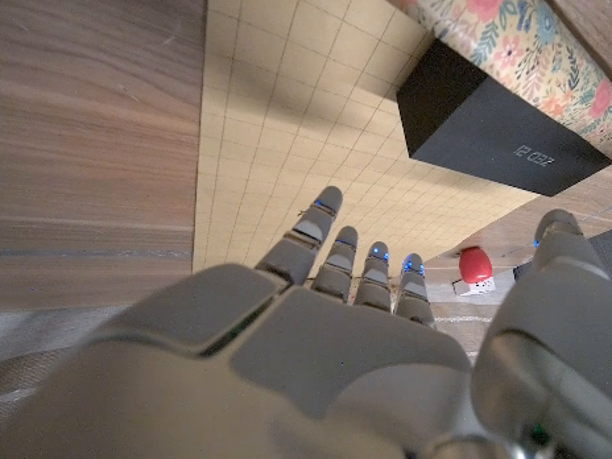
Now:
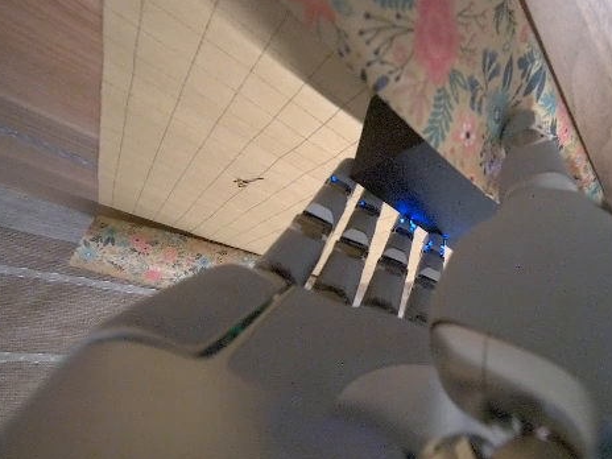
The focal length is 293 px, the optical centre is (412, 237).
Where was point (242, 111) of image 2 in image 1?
[300, 149]
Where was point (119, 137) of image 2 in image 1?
[207, 216]
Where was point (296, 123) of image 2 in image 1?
[341, 140]
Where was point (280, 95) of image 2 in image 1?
[328, 122]
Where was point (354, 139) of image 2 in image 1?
[388, 132]
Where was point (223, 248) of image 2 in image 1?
hidden
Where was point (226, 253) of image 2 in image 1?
hidden
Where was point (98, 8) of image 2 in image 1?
[198, 116]
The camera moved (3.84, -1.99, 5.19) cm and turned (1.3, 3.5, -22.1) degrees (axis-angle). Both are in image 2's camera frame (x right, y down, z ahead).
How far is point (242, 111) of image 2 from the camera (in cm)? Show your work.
Same point in image 1: (300, 149)
Lens distortion: small, but non-square pixels can throw off triangulation
Depth by eye ≈ 20.8 cm
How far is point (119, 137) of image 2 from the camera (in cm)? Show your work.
Same point in image 1: (207, 216)
Lens distortion: small, but non-square pixels can throw off triangulation
Depth by eye ≈ 26.5 cm
